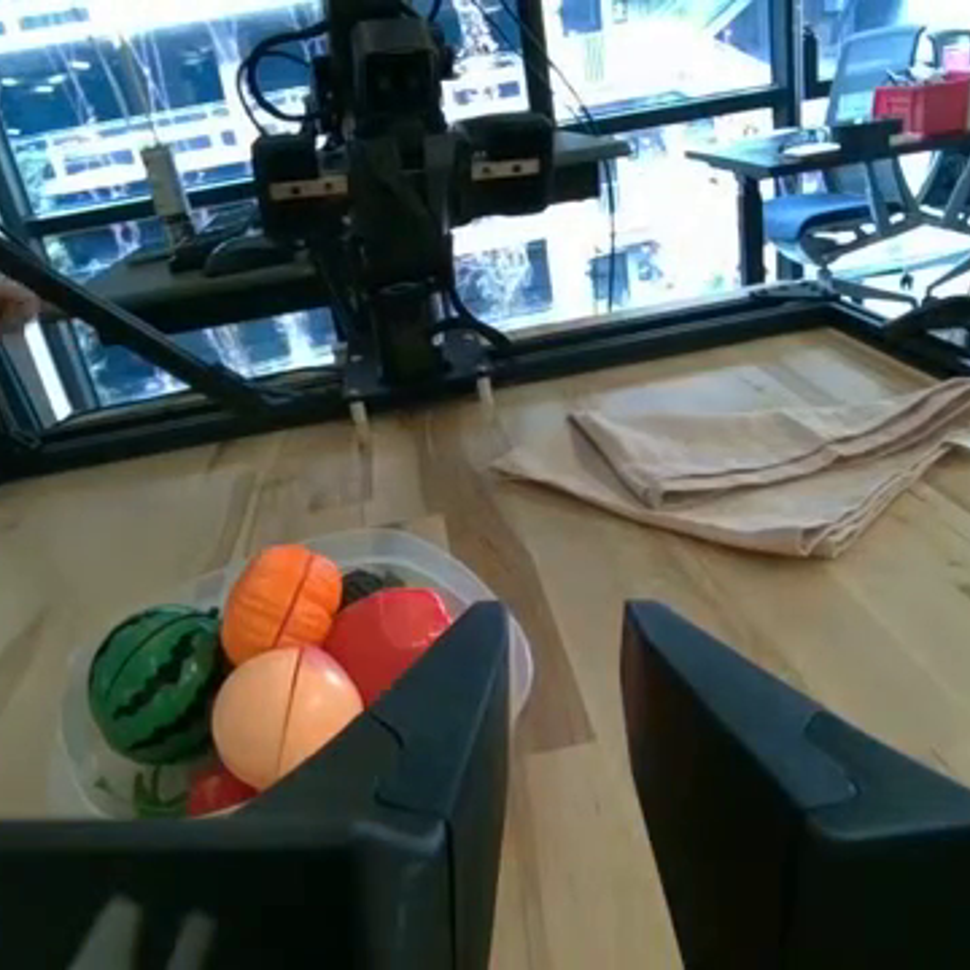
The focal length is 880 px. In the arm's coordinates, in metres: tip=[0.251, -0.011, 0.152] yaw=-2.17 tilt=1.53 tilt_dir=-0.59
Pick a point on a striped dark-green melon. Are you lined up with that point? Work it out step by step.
Striped dark-green melon: pixel (157, 672)
Going straight down, the gripper lands: below the picture
Gap right in the picture ≈ -0.150 m
Gap up in the picture ≈ 0.171 m
Picture right, in the arm's axes = (cos(yaw), sin(yaw)) = (cos(-2.17), sin(-2.17)) = (-0.564, -0.826)
Picture up, in the arm's axes = (-sin(yaw), cos(yaw)) = (0.826, -0.564)
Move = gap right × picture right + gap up × picture up = -0.150 × (-0.564, -0.826) + 0.171 × (0.826, -0.564) = (0.226, 0.027) m
New position = tip + move = (0.251, -0.011) + (0.226, 0.027) = (0.477, 0.016) m
Length of the move = √(0.226² + 0.027²) = 0.228 m
Lined up (within 0.02 m)? 0.228 ≥ 0.02, so no
